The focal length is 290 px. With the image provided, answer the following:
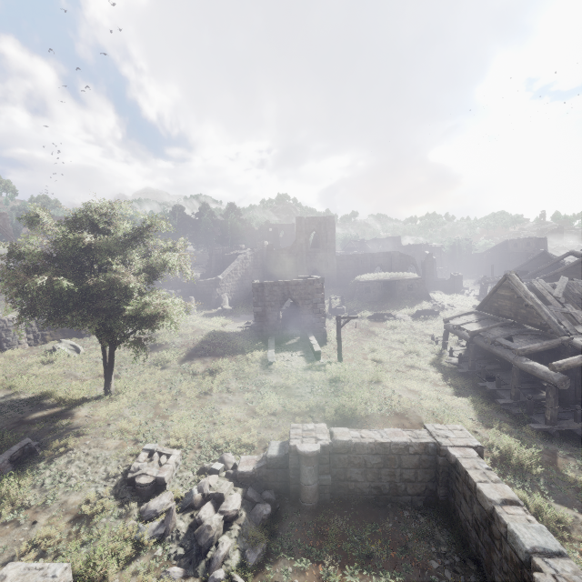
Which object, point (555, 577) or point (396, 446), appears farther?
point (396, 446)

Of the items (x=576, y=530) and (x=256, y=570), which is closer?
(x=256, y=570)

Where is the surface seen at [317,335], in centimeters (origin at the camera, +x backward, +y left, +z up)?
(-2473, -228, -375)

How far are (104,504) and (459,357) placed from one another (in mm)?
21506

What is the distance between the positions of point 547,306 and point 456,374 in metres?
6.62

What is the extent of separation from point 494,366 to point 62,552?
22869mm

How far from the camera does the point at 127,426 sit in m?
12.5

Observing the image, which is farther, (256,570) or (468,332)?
(468,332)

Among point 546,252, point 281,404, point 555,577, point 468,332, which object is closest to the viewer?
point 555,577

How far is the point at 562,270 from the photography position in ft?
92.1

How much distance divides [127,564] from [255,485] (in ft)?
12.3

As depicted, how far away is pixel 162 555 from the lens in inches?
301

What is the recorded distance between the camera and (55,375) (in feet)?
56.5

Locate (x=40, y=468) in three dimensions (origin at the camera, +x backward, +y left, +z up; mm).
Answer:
(-10234, 8811, -6253)

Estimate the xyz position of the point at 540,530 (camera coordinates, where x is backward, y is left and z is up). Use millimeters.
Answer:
(-6086, -5221, -5011)

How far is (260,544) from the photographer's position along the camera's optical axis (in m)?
7.88

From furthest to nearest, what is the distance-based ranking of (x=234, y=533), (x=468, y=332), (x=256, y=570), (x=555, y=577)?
(x=468, y=332) > (x=234, y=533) > (x=256, y=570) > (x=555, y=577)

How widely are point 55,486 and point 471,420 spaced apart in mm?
16505

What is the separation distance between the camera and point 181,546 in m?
7.75

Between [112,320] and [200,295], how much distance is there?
27.0 metres

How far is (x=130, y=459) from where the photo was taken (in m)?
10.7

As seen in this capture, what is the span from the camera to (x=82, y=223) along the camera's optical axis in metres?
13.1

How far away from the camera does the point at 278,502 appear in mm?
9375
